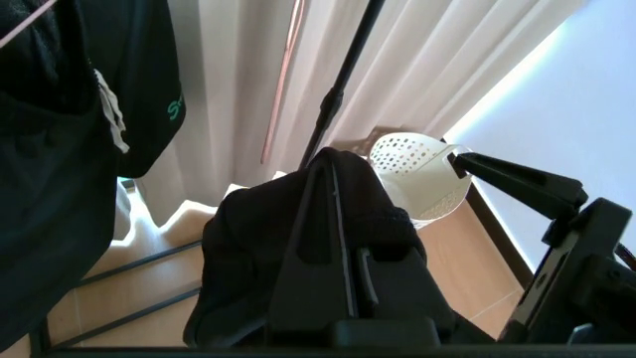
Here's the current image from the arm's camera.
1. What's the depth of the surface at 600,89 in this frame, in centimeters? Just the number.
101.3
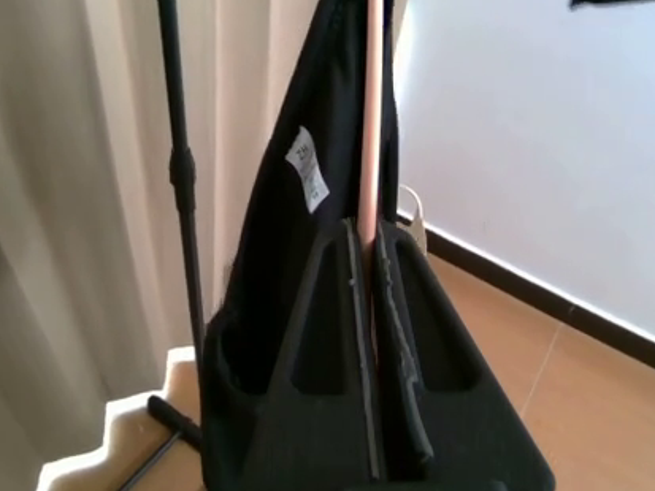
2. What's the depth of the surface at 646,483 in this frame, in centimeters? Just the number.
123.5
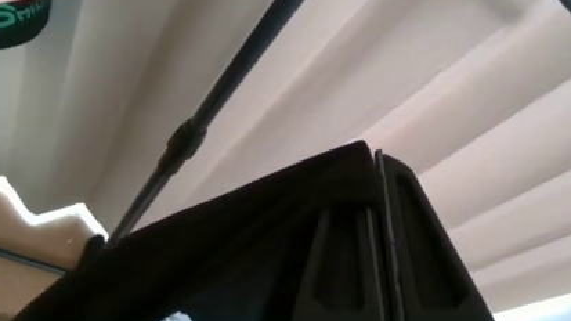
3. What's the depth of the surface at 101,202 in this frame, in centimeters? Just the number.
118.6
